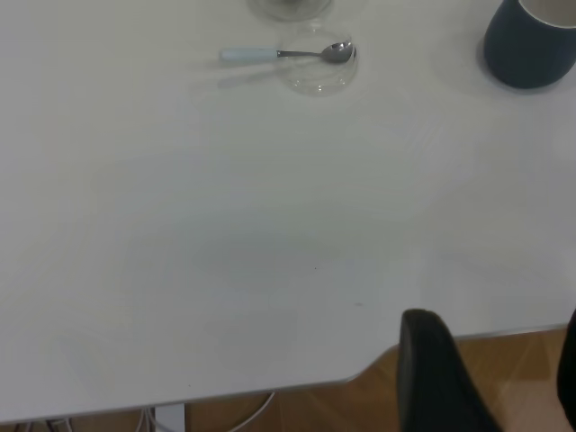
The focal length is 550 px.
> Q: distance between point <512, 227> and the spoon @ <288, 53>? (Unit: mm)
It's about 286 mm.
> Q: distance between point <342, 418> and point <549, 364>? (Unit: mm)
It's about 509 mm.
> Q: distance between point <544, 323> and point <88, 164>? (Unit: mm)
It's about 436 mm.
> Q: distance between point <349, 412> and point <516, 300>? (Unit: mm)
It's about 880 mm.
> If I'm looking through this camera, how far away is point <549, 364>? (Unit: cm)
The depth is 132.1 cm.
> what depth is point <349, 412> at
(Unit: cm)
That's 127.9 cm.
